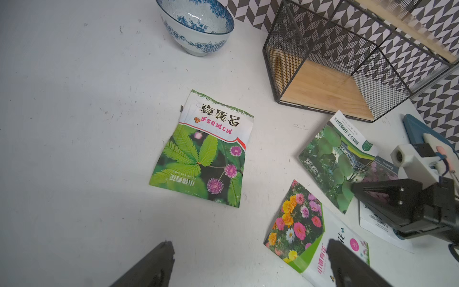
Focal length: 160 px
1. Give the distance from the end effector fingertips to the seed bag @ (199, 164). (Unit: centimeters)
12.5 cm
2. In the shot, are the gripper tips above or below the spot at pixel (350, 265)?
above
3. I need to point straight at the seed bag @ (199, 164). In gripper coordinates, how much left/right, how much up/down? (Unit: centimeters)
left 4.9 cm; down 2.1 cm
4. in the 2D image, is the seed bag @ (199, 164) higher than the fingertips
yes
